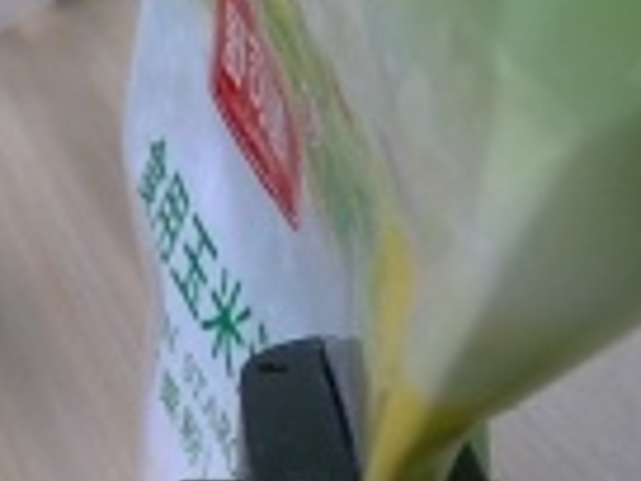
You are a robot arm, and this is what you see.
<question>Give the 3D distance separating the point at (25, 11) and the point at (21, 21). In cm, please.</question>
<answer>About 0.8 centimetres</answer>
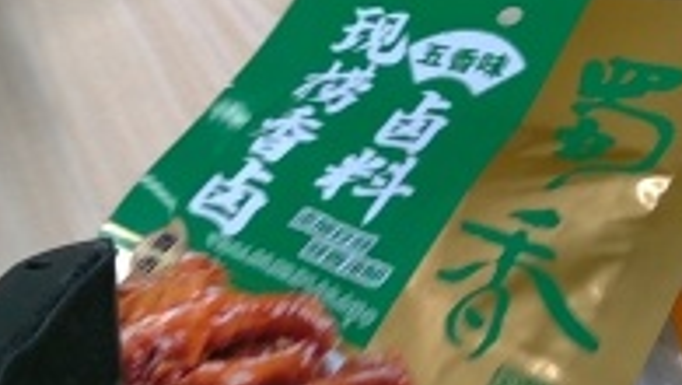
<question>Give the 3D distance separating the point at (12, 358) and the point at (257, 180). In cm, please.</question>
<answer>About 16.4 centimetres</answer>
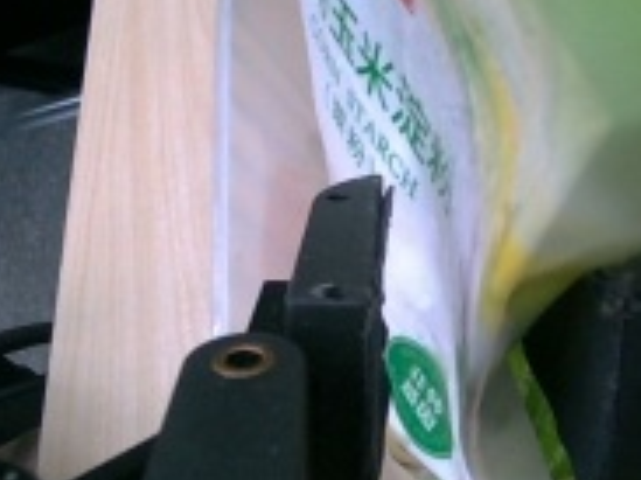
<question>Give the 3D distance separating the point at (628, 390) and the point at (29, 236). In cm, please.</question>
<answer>About 115.9 centimetres</answer>
